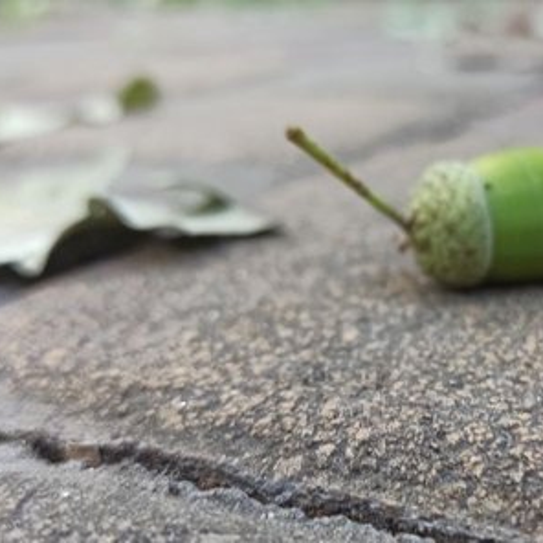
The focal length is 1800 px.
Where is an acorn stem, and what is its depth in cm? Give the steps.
Pixel: (345, 175)
Edge pixels: (288, 129), (408, 228)
Apparent size = √((408 - 288)² + (228 - 129)²) = 156 px
True size ≈ 2.0 cm
Distance from the camera = focal length × true size / apparent size = 1800 × 2.0 / 156 = 23.1 cm
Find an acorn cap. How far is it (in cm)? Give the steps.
Pixel: (452, 224)
Edge pixels: (444, 162), (459, 287)
Apparent size = √((459 - 444)² + (287 - 162)²) = 126 px
True size ≈ 1.7 cm
Distance from the camera = focal length × true size / apparent size = 1800 × 1.7 / 126 = 24.3 cm
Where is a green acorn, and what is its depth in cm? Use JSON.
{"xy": [509, 211], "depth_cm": 24.4}
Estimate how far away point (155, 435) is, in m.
0.204
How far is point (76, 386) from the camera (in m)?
0.216
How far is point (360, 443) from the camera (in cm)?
19.8
